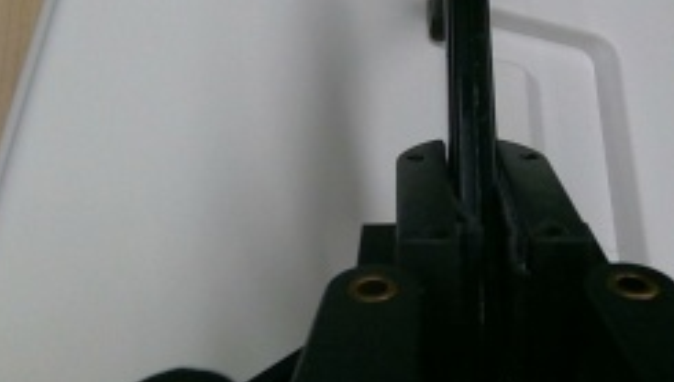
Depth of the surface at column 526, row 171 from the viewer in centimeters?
9.2 cm

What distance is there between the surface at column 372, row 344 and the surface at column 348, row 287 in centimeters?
1.1 cm

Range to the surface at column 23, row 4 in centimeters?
31.7 cm

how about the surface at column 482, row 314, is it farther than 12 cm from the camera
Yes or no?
no

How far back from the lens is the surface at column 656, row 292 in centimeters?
6.6 cm

